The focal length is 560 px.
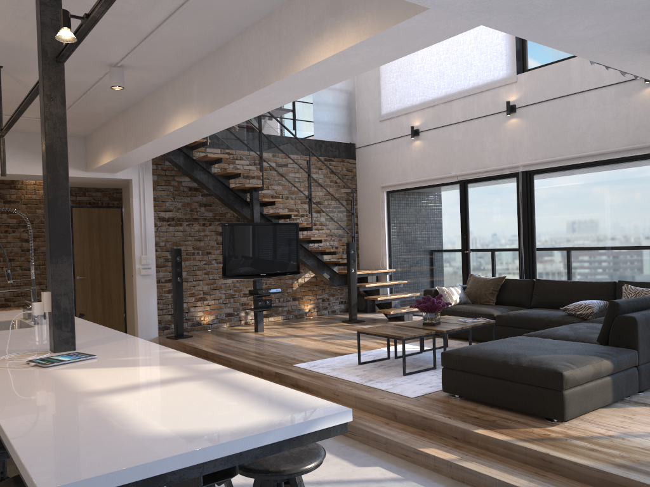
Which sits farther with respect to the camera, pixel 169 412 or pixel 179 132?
pixel 179 132

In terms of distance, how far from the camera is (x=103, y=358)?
253 centimetres

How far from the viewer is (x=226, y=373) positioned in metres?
2.15

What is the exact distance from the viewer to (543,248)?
7179 millimetres

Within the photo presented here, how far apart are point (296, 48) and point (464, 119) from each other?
516 cm

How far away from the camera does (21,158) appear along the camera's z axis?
6781mm

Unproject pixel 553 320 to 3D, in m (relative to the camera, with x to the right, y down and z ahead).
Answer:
(2.31, 0.69, 5.69)

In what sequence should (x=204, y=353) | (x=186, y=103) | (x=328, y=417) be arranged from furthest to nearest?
(x=204, y=353) → (x=186, y=103) → (x=328, y=417)

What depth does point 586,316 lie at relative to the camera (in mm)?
5595

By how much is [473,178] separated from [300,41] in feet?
17.0

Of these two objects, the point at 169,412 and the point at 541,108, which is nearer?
the point at 169,412

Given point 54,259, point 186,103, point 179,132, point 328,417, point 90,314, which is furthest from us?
point 90,314

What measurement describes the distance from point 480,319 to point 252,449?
463 cm

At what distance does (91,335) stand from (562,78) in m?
6.08

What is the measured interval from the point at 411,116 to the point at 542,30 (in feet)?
21.6

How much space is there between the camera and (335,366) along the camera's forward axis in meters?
5.41

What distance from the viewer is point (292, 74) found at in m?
3.40

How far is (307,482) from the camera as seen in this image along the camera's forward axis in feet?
10.8

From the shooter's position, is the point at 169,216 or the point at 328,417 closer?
the point at 328,417

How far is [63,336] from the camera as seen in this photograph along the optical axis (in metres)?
2.73

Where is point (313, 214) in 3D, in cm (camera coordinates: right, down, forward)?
(-17, -55, 817)

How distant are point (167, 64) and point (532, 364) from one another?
3528 millimetres

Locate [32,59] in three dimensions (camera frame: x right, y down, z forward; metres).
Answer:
(-2.21, -1.46, 4.26)
